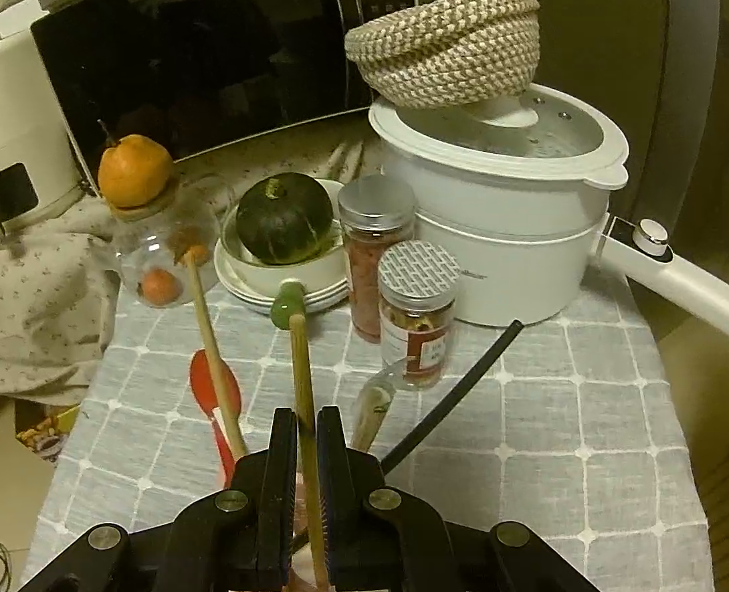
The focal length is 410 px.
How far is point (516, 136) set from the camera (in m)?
0.30

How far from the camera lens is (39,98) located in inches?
14.76

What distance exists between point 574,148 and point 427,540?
0.32 metres

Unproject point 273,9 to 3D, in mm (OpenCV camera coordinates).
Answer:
(-88, -319, 368)

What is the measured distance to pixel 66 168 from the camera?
45.2 cm

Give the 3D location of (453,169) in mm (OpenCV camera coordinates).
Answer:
(63, -87, 272)

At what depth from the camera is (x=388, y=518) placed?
7.2 centimetres

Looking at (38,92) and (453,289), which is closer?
(453,289)

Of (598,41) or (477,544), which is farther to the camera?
(598,41)

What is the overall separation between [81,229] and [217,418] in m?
0.43

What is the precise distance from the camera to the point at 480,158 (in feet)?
0.86

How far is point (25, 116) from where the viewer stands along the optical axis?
36.3cm

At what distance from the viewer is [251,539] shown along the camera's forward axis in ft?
0.22

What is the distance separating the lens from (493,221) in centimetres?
28.8

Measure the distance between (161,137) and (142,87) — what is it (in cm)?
6.7

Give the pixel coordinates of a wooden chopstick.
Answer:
(303, 360)

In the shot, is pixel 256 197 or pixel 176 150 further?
pixel 176 150

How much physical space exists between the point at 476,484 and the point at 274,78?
0.46 meters
